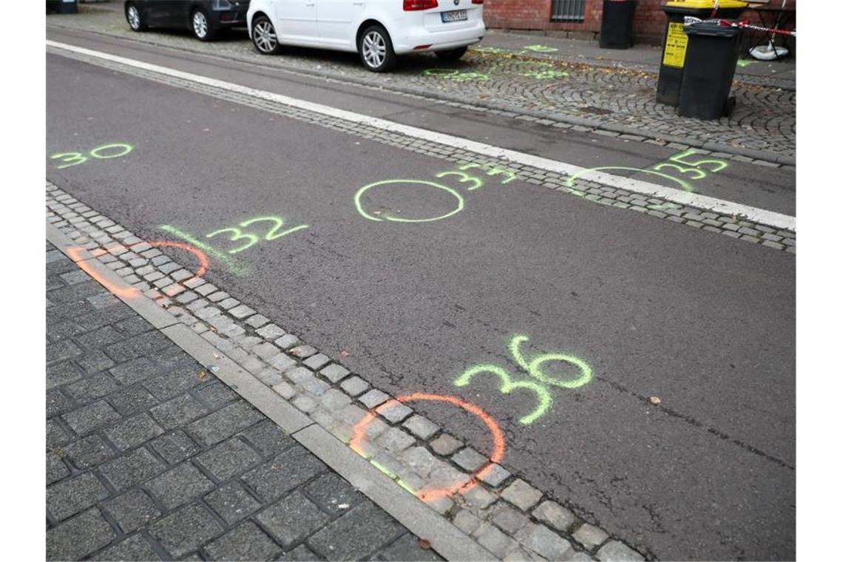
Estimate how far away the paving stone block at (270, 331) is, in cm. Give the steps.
Edge pixels: (256, 330), (285, 332)
Real span ≈ 18.7 cm
Apparent span = √((285 − 256)² + (332 − 330)²) = 29 px
Focal length ≈ 670 px
Distance = focal length × real span ÷ apparent span = 670 × 18.7 ÷ 29 = 432.0 cm
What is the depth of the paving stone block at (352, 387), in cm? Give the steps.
Edge pixels: (345, 392), (364, 380)
Real span ≈ 12.5 cm
Apparent span = √((364 − 345)² + (392 − 380)²) = 22 px
Distance = focal length × real span ÷ apparent span = 670 × 12.5 ÷ 22 = 380.7 cm
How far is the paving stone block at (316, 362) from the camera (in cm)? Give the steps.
Edge pixels: (302, 363), (329, 358)
Real span ≈ 16.2 cm
Apparent span = √((329 − 302)² + (363 − 358)²) = 27 px
Distance = focal length × real span ÷ apparent span = 670 × 16.2 ÷ 27 = 402.0 cm
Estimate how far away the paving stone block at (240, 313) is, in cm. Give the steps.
Edge pixels: (228, 311), (256, 312)
Real span ≈ 18.4 cm
Apparent span = √((256 − 228)² + (312 − 311)²) = 28 px
Distance = focal length × real span ÷ apparent span = 670 × 18.4 ÷ 28 = 440.3 cm
